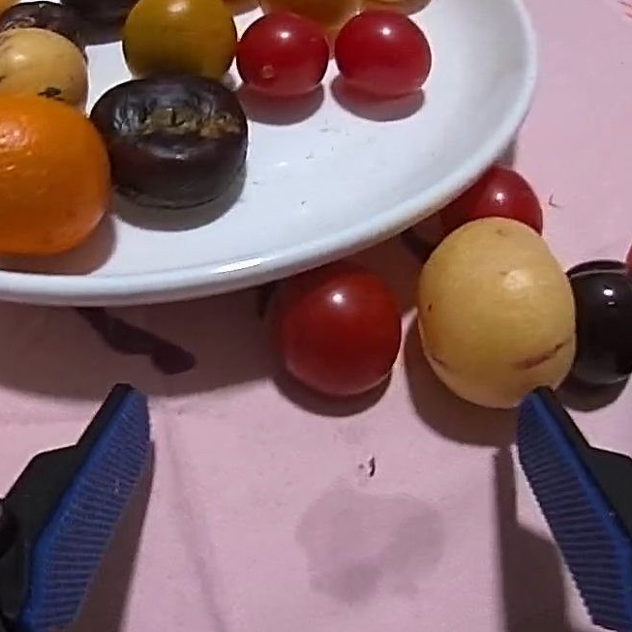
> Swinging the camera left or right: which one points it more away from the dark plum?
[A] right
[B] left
[B]
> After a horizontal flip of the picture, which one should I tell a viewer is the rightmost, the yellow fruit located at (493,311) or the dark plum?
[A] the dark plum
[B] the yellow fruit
[B]
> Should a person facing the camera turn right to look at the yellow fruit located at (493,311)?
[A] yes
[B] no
[B]
